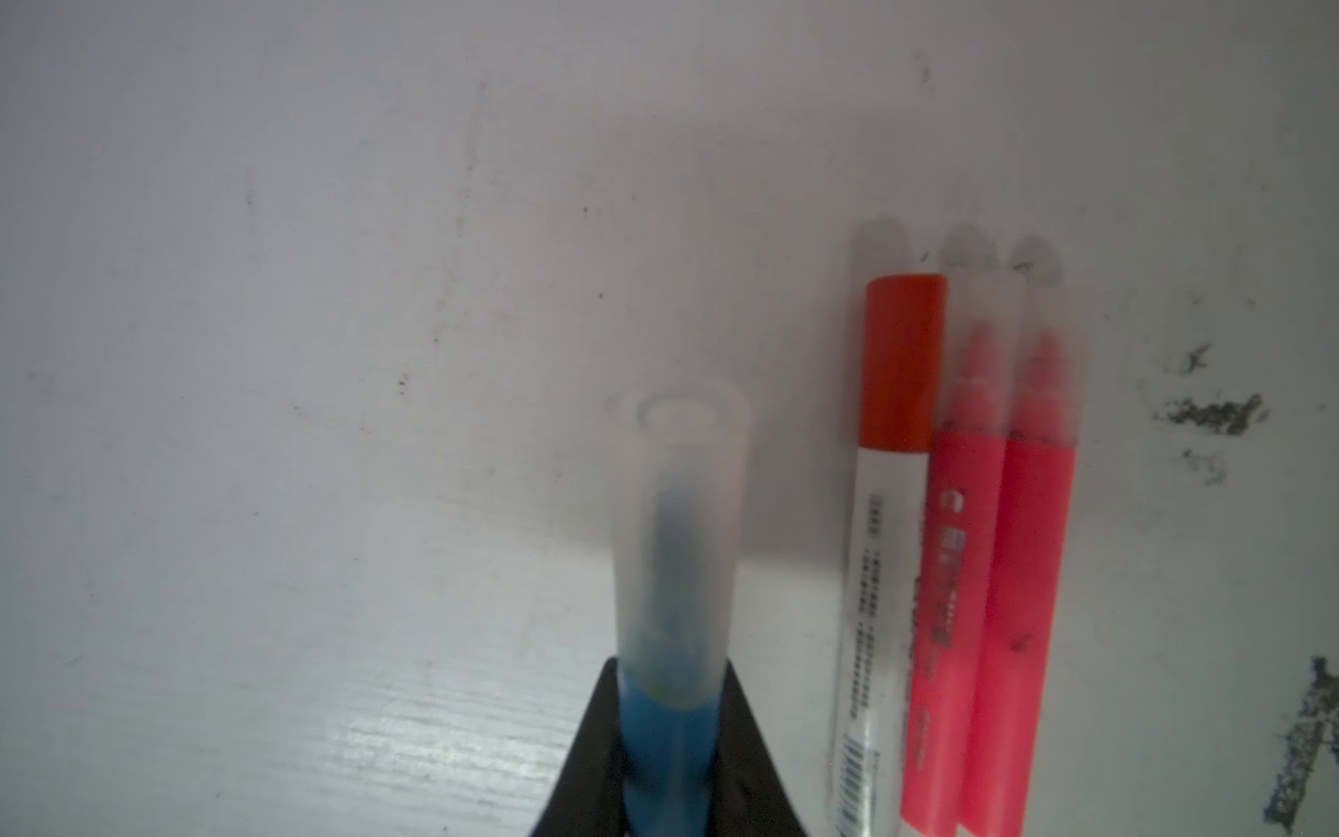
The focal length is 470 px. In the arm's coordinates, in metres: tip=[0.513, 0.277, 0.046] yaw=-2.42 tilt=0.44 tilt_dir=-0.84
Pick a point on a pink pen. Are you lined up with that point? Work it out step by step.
Pink pen: at (956, 579)
Where the gripper would land: (662, 679)
Error right in the picture ≈ 0.070 m
Error up in the picture ≈ 0.013 m
Picture right, in the arm's axes = (cos(yaw), sin(yaw)) = (cos(-2.42), sin(-2.42)) = (-0.751, -0.661)
Picture up, in the arm's axes = (-sin(yaw), cos(yaw)) = (0.661, -0.751)
Move = error right · picture right + error up · picture up = 0.070 · (-0.751, -0.661) + 0.013 · (0.661, -0.751) = (-0.044, -0.056) m
Goal = tip + move = (0.513, 0.277) + (-0.044, -0.056) = (0.469, 0.221) m
Length of the move = √((-0.044)² + (-0.056)²) = 0.071 m
Lined up (within 0.02 m)? 0.071 ≥ 0.02, so no
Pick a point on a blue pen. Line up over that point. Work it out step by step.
Blue pen: at (670, 747)
Where the gripper would land: (662, 679)
Error right in the picture ≈ 0.001 m
Error up in the picture ≈ 0.004 m
Picture right, in the arm's axes = (cos(yaw), sin(yaw)) = (cos(-2.42), sin(-2.42)) = (-0.751, -0.661)
Picture up, in the arm's axes = (-sin(yaw), cos(yaw)) = (0.661, -0.751)
Move = error right · picture right + error up · picture up = 0.001 · (-0.751, -0.661) + 0.004 · (0.661, -0.751) = (0.002, -0.004) m
Goal = tip + move = (0.513, 0.277) + (0.002, -0.004) = (0.515, 0.273) m
Length of the move = √(0.002² + (-0.004)²) = 0.004 m
Lined up to begin with (within 0.02 m)? 0.004 < 0.02, so yes
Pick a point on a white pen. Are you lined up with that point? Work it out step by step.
White pen: at (865, 616)
Where the gripper would land: (662, 679)
Error right in the picture ≈ 0.049 m
Error up in the picture ≈ 0.005 m
Picture right, in the arm's axes = (cos(yaw), sin(yaw)) = (cos(-2.42), sin(-2.42)) = (-0.751, -0.661)
Picture up, in the arm's axes = (-sin(yaw), cos(yaw)) = (0.661, -0.751)
Move = error right · picture right + error up · picture up = 0.049 · (-0.751, -0.661) + 0.005 · (0.661, -0.751) = (-0.033, -0.036) m
Goal = tip + move = (0.513, 0.277) + (-0.033, -0.036) = (0.480, 0.241) m
Length of the move = √((-0.033)² + (-0.036)²) = 0.049 m
Lined up (within 0.02 m)? 0.049 ≥ 0.02, so no
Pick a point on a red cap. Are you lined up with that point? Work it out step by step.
Red cap: at (902, 354)
Where the gripper would land: (662, 679)
Error right in the picture ≈ 0.055 m
Error up in the picture ≈ 0.063 m
Picture right, in the arm's axes = (cos(yaw), sin(yaw)) = (cos(-2.42), sin(-2.42)) = (-0.751, -0.661)
Picture up, in the arm's axes = (-sin(yaw), cos(yaw)) = (0.661, -0.751)
Move = error right · picture right + error up · picture up = 0.055 · (-0.751, -0.661) + 0.063 · (0.661, -0.751) = (0.000, -0.084) m
Goal = tip + move = (0.513, 0.277) + (0.000, -0.084) = (0.513, 0.193) m
Length of the move = √(0.000² + (-0.084)²) = 0.084 m
Lined up (within 0.02 m)? 0.084 ≥ 0.02, so no
